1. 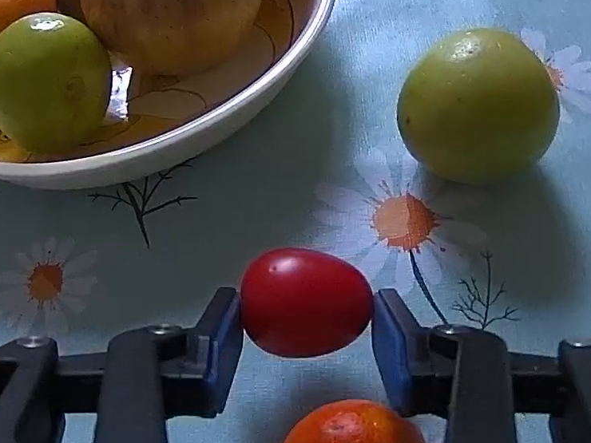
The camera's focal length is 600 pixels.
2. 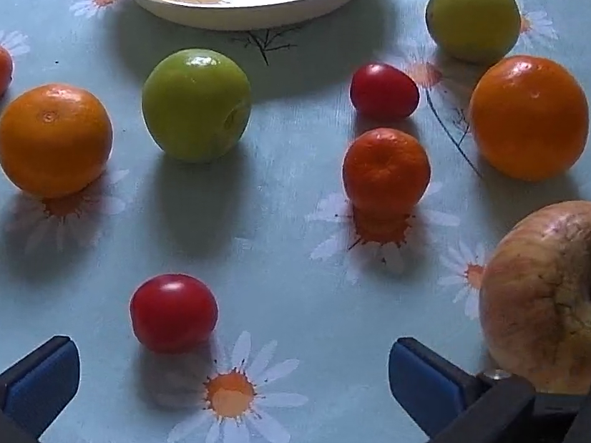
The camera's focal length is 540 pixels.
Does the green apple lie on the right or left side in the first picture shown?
right

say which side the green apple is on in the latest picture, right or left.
left

